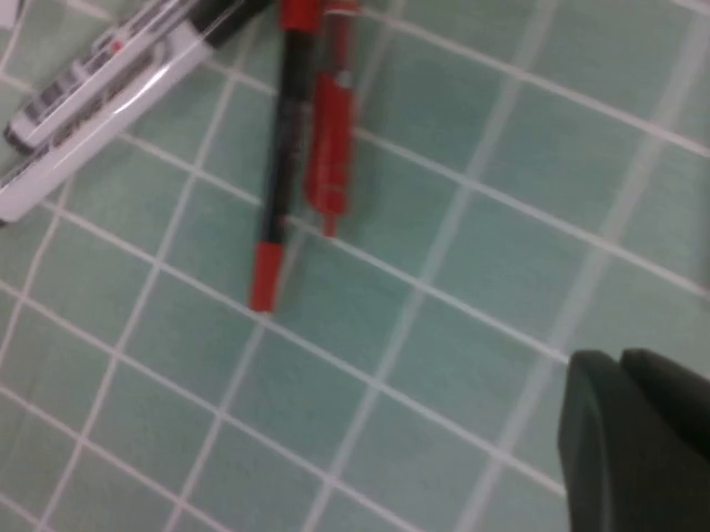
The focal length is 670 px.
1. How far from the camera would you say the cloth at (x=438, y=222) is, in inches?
9.6 in
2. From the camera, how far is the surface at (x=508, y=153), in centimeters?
23.8 cm
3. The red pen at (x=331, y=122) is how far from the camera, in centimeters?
24.8 cm
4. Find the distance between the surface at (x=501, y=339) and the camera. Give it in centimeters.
24.0 cm
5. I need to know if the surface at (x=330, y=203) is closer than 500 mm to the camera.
yep
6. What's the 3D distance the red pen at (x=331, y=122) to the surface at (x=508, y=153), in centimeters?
6.5 cm
